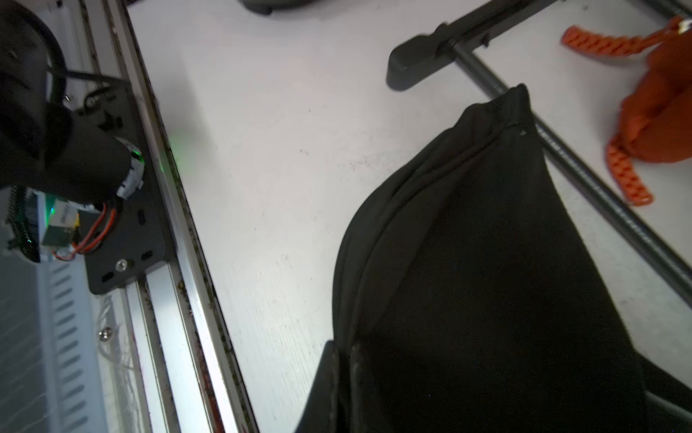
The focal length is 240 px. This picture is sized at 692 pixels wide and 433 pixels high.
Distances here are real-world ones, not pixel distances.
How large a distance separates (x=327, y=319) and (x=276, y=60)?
260 mm

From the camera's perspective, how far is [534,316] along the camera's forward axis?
0.550 feet

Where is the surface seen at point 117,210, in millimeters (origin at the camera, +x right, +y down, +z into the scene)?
(-205, -2, 220)

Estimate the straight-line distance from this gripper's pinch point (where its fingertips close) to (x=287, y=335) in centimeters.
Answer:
11.1

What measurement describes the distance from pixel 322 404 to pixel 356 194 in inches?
6.53

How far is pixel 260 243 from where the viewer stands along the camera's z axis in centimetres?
21.3

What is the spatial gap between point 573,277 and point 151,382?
325 millimetres

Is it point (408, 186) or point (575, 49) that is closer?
point (408, 186)

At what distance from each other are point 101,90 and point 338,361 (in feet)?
1.20

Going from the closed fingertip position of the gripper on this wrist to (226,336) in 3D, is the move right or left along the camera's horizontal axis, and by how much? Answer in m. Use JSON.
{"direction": "left", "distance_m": 0.096}

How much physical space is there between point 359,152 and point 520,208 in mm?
140

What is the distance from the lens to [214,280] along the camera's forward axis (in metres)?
0.21

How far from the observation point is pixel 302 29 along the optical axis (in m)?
0.28

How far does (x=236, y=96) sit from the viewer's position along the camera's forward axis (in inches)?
10.36

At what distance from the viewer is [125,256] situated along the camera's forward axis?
0.21m

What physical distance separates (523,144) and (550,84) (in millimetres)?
79

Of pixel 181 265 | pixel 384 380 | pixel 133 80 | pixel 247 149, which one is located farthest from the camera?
pixel 133 80

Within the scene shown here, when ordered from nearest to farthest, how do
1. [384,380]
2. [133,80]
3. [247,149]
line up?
[384,380] < [247,149] < [133,80]

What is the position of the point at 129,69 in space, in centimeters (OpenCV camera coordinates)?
(-25.5, -16.0, 28.8)

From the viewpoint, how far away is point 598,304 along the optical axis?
0.553ft

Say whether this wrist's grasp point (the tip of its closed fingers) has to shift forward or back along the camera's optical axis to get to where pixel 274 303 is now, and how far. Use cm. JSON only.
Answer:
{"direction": "forward", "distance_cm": 10.2}

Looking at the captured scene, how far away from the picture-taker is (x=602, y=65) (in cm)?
23.5

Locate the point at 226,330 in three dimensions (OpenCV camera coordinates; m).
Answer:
(-0.096, 0.088, 0.197)

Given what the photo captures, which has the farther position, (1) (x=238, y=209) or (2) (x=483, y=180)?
(1) (x=238, y=209)

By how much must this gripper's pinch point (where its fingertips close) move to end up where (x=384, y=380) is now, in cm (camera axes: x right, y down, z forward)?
(2.3, 3.8, 4.4)

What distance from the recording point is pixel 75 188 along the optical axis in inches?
7.61
